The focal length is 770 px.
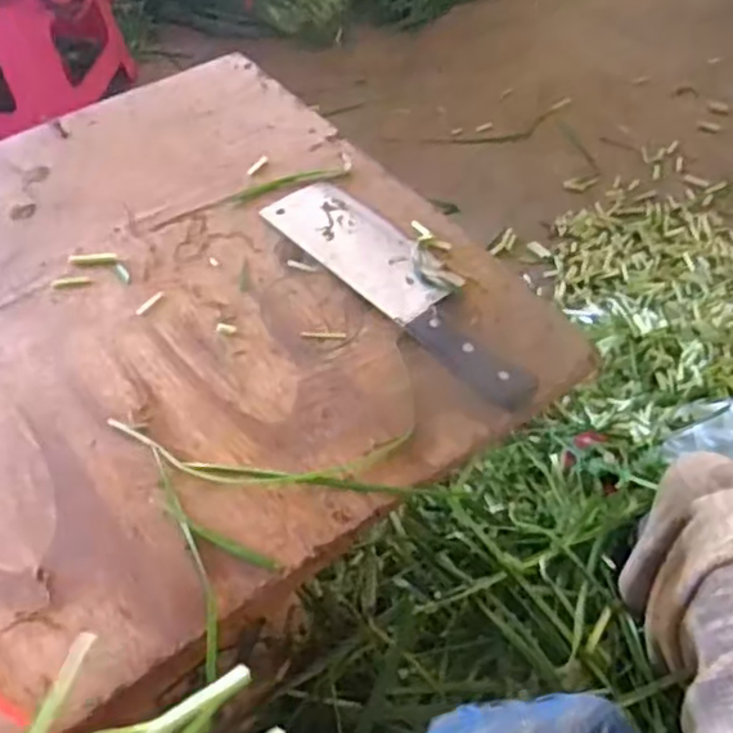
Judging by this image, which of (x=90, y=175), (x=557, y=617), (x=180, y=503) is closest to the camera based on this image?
(x=180, y=503)

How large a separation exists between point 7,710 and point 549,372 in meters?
0.377

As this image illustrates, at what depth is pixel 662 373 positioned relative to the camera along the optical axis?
1.035 m

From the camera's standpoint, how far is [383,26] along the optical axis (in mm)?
1680

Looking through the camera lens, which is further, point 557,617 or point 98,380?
point 557,617

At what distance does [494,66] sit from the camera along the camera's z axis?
156.0cm

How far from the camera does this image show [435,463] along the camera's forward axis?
0.485 metres

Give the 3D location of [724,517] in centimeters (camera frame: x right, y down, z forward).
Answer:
(21.0, 8.9, 45.1)

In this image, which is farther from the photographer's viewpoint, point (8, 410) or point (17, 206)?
point (17, 206)

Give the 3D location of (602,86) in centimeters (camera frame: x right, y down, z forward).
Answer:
(48.7, -57.7, 158.5)

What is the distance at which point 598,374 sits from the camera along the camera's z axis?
1.028m

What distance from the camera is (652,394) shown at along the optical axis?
1.022 m

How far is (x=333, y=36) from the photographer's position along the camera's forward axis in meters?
1.648

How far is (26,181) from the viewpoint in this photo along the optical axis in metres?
0.671

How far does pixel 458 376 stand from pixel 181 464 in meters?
0.189

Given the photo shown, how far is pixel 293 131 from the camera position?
70.7 cm

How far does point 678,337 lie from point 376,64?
2.901 feet

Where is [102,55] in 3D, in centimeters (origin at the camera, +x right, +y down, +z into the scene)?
(-51.0, -59.9, 148.3)

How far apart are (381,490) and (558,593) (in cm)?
23.4

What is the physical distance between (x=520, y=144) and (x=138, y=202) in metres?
0.903

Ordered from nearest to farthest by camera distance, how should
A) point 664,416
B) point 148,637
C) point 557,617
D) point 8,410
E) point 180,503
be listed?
point 148,637
point 180,503
point 8,410
point 557,617
point 664,416

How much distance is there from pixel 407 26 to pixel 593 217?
70.1 cm

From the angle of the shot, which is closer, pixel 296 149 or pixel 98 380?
pixel 98 380
